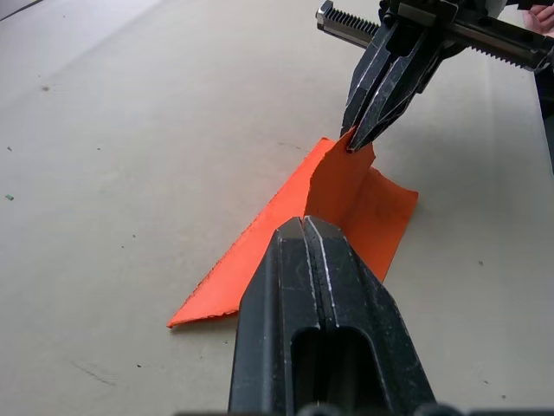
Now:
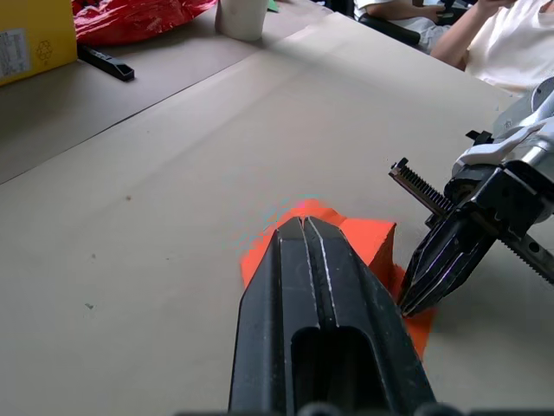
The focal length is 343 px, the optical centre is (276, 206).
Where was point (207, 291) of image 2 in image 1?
[144, 177]
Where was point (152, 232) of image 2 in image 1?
[77, 123]
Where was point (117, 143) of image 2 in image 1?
[25, 32]
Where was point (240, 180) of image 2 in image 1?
[176, 65]
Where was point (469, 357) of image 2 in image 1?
[425, 220]
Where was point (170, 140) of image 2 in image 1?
[92, 27]
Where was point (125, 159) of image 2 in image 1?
[38, 48]
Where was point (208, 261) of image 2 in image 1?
[143, 147]
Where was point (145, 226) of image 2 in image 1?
[69, 117]
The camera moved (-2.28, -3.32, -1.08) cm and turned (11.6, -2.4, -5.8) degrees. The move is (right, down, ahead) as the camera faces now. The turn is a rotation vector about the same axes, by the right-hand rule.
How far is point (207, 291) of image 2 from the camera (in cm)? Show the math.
Same point in image 1: (144, 177)
Lens distortion: small
Corrected for the turn = (144, 177) rotated by (-11.6, 2.4, 5.8) degrees = (160, 234)
Parallax in y = 234 − 291 = -57 px
Pixels from centre = 234 − 206 = 28 px
Depth = (focal length × move down − pixels from centre × move ahead) / parallax = (343 × (-3.32) − 28 × (-1.08)) / (-57) = (-1138.76 − (-30.24)) / (-57) = -1108.52 / (-57) = 19.4 cm
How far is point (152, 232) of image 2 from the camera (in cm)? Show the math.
Same point in image 1: (77, 123)
Lens distortion: small
Corrected for the turn = (77, 123) rotated by (-11.6, 2.4, 5.8) degrees = (107, 177)
Parallax in y = 177 − 232 = -55 px
Pixels from centre = 177 − 206 = -29 px
Depth = (focal length × move down − pixels from centre × move ahead) / parallax = (343 × (-3.32) − (-29) × (-1.08)) / (-55) = (-1138.76 − 31.32) / (-55) = -1170.08 / (-55) = 21.3 cm
